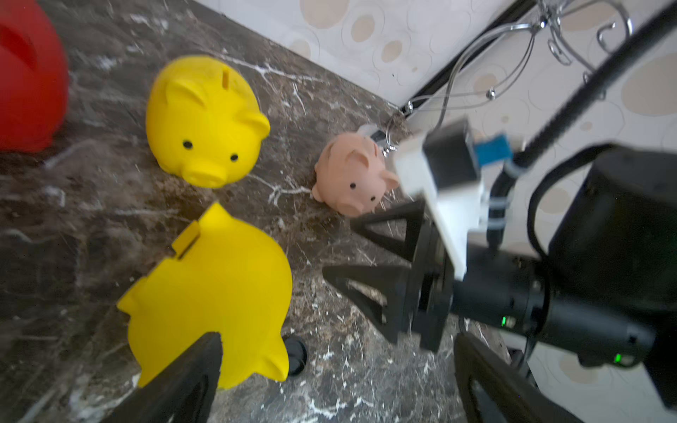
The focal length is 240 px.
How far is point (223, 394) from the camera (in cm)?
20.4
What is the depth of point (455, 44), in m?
0.66
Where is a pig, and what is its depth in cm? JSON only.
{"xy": [208, 127], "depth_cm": 19.6}
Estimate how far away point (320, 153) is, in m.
0.42
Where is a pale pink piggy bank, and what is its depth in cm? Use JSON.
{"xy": [355, 179], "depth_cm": 30.7}
